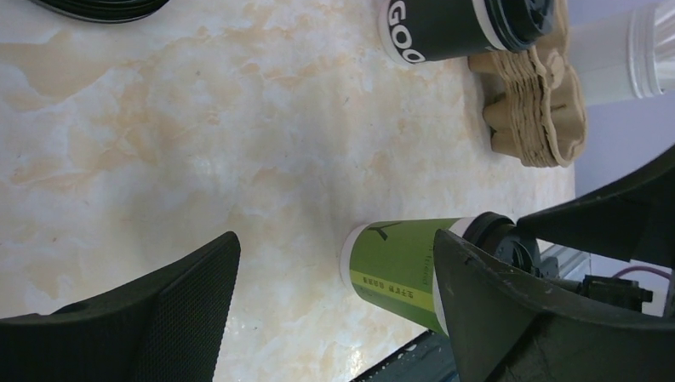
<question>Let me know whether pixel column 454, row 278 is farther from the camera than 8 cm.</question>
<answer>yes</answer>
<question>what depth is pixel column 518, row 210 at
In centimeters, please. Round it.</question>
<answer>Around 53 cm.</answer>
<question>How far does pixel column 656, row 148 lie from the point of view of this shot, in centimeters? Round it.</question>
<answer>Approximately 65 cm.</answer>
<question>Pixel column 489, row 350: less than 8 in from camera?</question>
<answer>yes</answer>
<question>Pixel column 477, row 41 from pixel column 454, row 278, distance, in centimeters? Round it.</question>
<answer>It's about 21 cm.</answer>
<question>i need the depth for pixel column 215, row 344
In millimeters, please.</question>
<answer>Pixel column 215, row 344 sits about 120 mm away.</answer>
